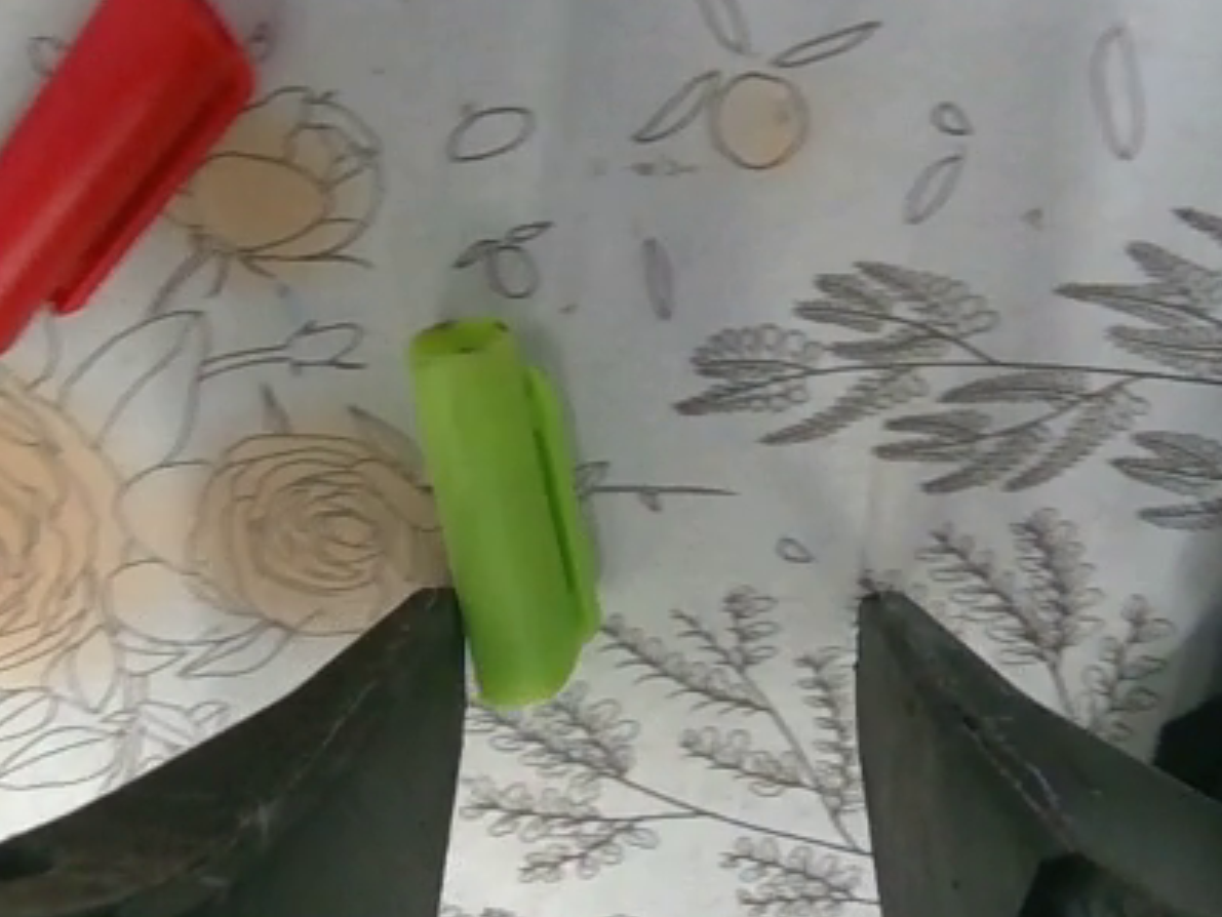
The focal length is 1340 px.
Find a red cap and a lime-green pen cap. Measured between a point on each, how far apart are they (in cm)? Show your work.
Red cap: at (152, 78), depth ≈ 11.4 cm
Lime-green pen cap: at (497, 447), depth ≈ 13.4 cm
Gap across the image ≈ 4.1 cm
Depth gap = 13.4 − 11.4 = 2.0 cm
Distance = √(gap across the image² + depth gap²) = √(4.1² + 2.0²) = 4.6 cm
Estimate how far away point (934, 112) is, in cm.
12.8
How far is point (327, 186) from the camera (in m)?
0.129
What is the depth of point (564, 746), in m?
0.162
